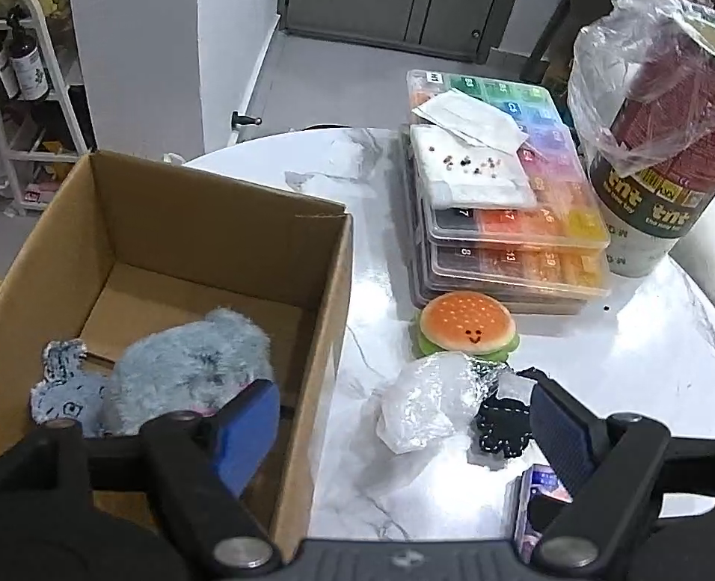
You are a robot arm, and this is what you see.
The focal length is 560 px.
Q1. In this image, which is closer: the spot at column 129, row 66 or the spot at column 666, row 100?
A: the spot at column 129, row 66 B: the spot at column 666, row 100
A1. B

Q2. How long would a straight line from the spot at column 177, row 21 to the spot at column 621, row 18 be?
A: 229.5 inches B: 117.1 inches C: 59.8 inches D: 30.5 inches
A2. D

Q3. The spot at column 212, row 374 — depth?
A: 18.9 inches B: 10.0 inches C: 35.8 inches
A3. B

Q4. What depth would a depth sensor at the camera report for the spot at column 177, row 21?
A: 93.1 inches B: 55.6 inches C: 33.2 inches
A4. C

